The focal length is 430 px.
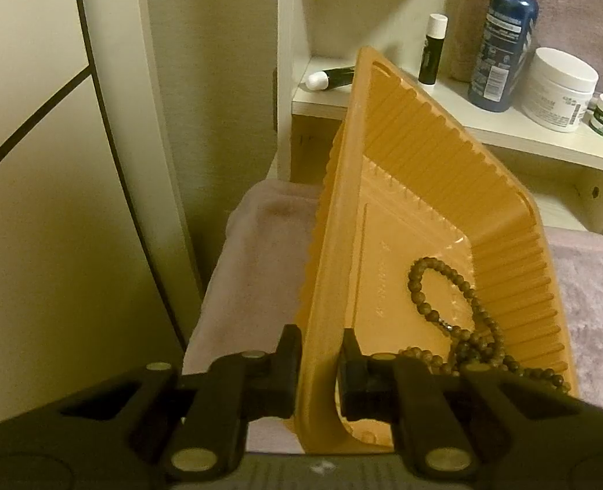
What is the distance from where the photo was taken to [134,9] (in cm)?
34.0

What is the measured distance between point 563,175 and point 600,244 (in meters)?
0.100

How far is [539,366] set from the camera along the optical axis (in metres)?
0.243

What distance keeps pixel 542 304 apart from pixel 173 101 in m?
0.424

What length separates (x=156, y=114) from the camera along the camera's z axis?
0.428 metres

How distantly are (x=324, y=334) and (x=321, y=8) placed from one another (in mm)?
334

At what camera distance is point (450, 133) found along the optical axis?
30.8 cm

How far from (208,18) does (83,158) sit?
19.1 cm

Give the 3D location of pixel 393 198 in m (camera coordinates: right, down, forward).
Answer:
(0.069, -0.035, 0.320)

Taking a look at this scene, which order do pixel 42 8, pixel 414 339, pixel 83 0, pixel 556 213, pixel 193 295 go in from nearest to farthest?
pixel 414 339, pixel 42 8, pixel 83 0, pixel 556 213, pixel 193 295

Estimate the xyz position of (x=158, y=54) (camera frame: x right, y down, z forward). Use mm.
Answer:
(-156, -203, 413)

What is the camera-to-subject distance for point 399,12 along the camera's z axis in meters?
0.346

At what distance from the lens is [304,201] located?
388 millimetres

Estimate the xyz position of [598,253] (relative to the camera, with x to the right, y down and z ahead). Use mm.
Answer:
(293, 11, 355)

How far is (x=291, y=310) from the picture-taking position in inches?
12.56

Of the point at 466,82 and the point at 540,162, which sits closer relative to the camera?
the point at 466,82

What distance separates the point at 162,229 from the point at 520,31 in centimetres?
48.4

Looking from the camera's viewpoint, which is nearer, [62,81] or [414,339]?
[414,339]

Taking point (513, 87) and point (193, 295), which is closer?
point (513, 87)

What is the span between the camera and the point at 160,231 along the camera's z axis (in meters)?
0.570

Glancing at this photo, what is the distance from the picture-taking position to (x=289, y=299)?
0.324 metres

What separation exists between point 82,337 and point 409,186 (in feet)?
1.296

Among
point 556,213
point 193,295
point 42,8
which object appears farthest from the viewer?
point 193,295
